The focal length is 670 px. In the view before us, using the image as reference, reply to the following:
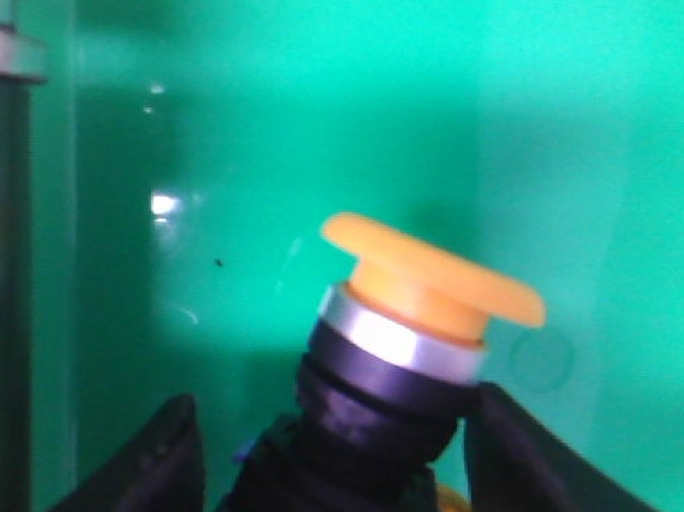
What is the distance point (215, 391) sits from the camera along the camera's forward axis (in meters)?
0.149

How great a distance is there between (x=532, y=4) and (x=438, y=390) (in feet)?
0.310

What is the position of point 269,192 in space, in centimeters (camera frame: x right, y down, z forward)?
(-1.6, -1.4, 14.5)

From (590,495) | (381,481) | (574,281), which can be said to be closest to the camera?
(590,495)

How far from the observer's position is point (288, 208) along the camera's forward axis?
0.480ft

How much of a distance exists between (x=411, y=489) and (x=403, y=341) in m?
0.027

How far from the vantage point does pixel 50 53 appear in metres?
0.134

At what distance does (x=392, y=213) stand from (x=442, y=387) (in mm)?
58

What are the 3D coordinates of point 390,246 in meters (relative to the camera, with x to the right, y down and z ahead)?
(0.007, -0.001, 0.100)

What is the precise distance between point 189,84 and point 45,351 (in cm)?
6.4

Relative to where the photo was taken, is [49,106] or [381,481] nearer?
[381,481]

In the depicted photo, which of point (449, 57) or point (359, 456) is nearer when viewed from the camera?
point (359, 456)

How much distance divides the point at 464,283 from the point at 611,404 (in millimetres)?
88

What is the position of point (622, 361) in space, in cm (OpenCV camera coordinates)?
(6.8, 2.6, 16.4)

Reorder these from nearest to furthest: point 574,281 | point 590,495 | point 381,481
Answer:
point 590,495
point 381,481
point 574,281

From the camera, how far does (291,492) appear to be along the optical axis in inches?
3.86

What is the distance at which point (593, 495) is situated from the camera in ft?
0.261

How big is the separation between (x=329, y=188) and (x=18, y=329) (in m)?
0.075

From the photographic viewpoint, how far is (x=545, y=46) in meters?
0.152

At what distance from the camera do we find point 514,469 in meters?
0.091

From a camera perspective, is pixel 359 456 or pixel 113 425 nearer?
pixel 359 456

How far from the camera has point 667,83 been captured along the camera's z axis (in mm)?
157

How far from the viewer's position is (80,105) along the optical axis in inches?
5.35
